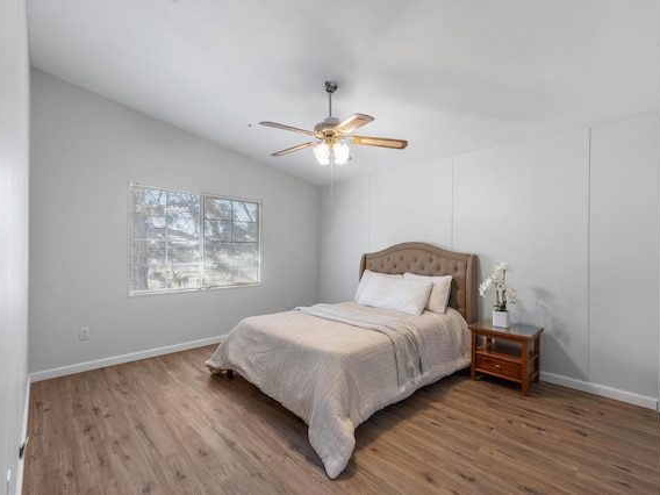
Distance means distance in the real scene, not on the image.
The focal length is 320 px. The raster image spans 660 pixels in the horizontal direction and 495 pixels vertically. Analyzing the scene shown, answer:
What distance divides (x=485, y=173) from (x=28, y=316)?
15.5 ft

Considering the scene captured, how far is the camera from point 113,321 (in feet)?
11.8

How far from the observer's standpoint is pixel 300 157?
440cm

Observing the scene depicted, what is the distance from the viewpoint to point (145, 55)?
9.00ft

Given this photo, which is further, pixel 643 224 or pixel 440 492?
pixel 643 224

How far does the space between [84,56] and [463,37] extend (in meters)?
3.15

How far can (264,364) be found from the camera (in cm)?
268

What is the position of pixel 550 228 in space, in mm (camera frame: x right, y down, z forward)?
(2114, -183, 2990)

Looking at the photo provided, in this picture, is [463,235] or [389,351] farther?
[463,235]

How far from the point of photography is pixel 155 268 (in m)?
3.91

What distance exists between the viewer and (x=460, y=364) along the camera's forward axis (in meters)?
3.15

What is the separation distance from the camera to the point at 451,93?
8.43ft

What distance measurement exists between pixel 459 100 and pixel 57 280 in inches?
164

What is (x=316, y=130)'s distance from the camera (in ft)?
8.09

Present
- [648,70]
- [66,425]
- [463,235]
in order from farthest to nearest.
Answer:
[463,235] > [66,425] > [648,70]

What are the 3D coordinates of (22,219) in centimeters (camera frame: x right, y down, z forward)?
(-200, -19, 216)

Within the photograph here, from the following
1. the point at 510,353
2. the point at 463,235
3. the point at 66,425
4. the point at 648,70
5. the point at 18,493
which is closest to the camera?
the point at 18,493

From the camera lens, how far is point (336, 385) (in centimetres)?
210

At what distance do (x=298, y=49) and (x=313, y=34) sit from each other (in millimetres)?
195

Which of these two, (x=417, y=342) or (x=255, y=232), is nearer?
(x=417, y=342)

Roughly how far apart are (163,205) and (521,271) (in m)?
4.11

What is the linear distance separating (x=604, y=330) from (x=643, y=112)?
5.99 feet

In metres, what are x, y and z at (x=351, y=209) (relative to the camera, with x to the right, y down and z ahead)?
(0.34, -0.58, 4.91)
